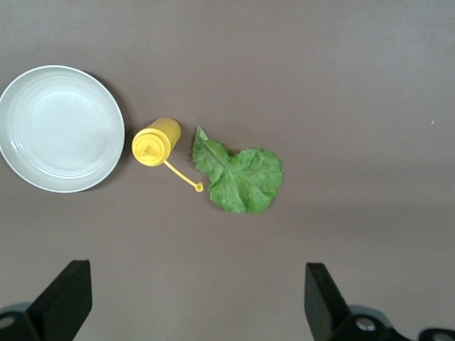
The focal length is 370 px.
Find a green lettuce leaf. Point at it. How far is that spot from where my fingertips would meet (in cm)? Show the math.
Where the fingertips would meet: at (201, 271), depth ≈ 16.4 cm
Green lettuce leaf: at (245, 179), depth ≈ 58.2 cm
Ahead = object depth − fingertip depth = 58.2 − 16.4 = 41.8 cm
Right of the fingertips ≈ 4.2 cm
Down from the fingertips ≈ 0.5 cm
Distance = √(ahead² + right² + down²) = √(41.8² + 4.2² + 0.5²) = 42.0 cm
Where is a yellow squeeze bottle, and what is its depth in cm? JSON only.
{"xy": [154, 142], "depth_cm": 43.4}
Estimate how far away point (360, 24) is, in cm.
55.6
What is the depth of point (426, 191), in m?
0.607
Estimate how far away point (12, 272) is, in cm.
62.1
